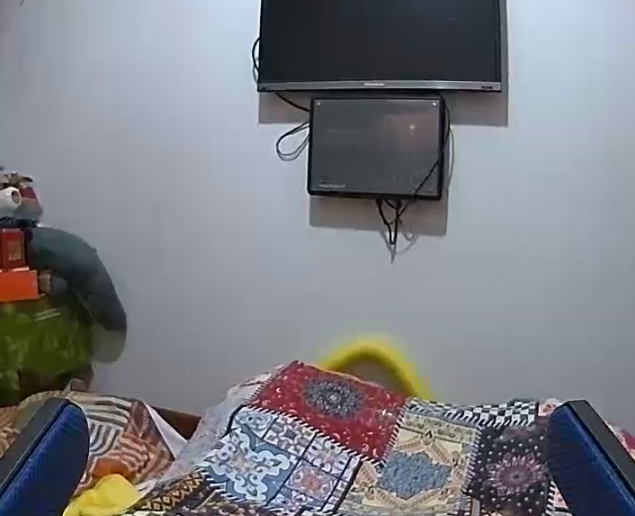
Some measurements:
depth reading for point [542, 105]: 1.5m
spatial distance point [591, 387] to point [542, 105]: 0.8m
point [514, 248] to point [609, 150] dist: 0.4m
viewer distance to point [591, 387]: 1.5m
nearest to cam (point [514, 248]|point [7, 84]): point [514, 248]
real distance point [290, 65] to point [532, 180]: 0.8m
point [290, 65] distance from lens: 1.6m
